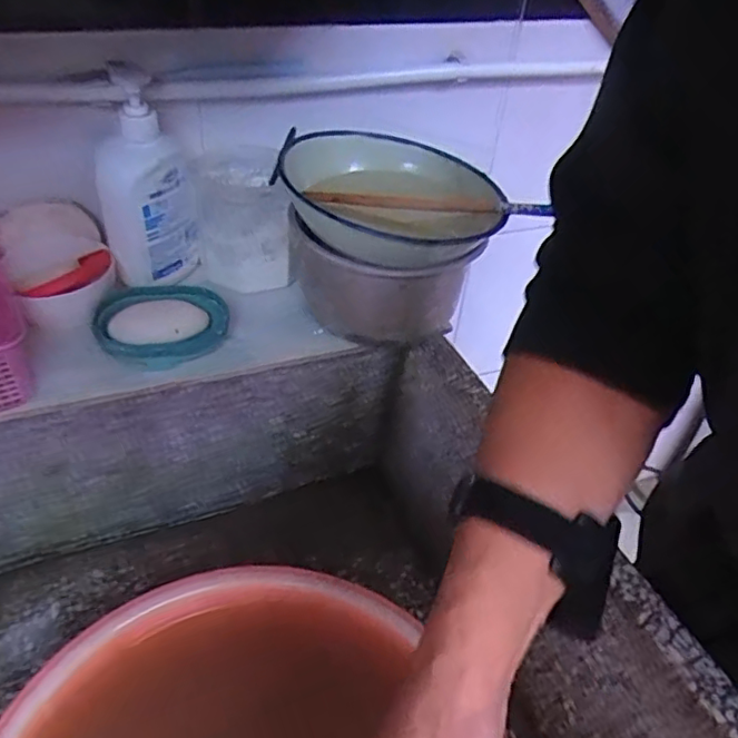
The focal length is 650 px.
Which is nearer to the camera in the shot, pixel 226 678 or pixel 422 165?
pixel 226 678

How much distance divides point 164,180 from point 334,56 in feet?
0.67

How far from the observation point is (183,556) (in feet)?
2.13

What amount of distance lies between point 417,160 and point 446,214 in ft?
0.30

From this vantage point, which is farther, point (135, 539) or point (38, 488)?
point (135, 539)

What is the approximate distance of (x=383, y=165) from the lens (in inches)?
23.57

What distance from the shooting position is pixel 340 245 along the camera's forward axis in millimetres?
509

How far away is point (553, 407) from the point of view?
0.32 metres

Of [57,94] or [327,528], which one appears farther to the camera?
[327,528]

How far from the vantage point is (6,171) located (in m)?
0.55

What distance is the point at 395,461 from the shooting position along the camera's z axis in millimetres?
696

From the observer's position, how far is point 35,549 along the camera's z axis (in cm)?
61.5

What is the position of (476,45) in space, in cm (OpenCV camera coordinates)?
(11.0, -33.0, 66.5)

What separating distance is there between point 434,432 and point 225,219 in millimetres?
272

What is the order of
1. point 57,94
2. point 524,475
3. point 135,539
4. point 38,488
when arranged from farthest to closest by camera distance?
1. point 135,539
2. point 38,488
3. point 57,94
4. point 524,475

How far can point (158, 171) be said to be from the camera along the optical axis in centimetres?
55.1

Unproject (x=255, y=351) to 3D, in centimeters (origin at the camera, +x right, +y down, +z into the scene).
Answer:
(-10.0, -1.6, 56.5)

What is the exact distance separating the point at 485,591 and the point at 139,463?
412mm

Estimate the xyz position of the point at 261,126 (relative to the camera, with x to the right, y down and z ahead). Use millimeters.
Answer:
(-101, -227, 606)

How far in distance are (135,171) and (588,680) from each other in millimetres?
526

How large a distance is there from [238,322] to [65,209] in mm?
183

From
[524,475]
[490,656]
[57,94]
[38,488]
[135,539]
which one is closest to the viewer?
[490,656]

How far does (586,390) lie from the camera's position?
0.32m
